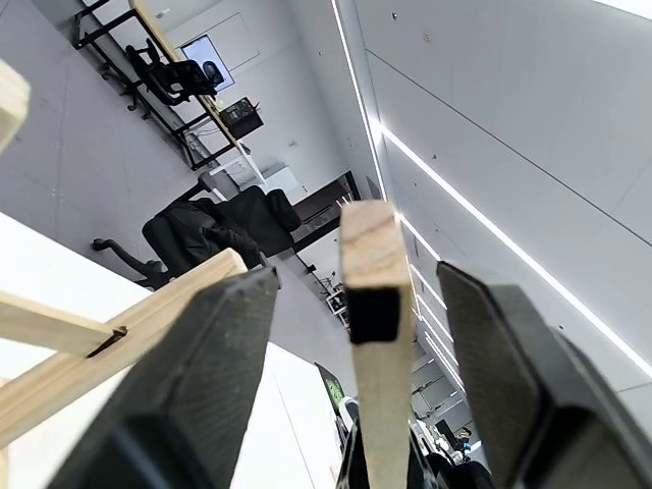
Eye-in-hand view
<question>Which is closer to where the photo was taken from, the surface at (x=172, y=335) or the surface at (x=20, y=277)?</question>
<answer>the surface at (x=172, y=335)</answer>
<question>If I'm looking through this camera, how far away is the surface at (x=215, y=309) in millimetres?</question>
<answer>~68 mm</answer>
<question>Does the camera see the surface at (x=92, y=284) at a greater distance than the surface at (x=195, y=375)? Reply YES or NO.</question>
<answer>YES</answer>
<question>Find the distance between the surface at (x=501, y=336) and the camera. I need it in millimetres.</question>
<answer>~59 mm</answer>
